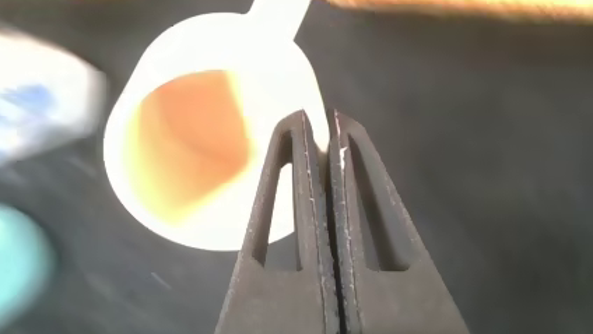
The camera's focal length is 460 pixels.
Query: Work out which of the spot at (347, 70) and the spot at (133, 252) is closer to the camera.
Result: The spot at (347, 70).
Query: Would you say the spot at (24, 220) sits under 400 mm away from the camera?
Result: Yes.
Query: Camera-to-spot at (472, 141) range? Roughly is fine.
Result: About 234 mm.
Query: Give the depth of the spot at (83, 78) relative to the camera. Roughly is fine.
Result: About 258 mm.
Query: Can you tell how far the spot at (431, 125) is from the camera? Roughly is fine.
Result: About 235 mm.
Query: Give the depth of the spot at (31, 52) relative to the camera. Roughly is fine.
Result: About 266 mm.
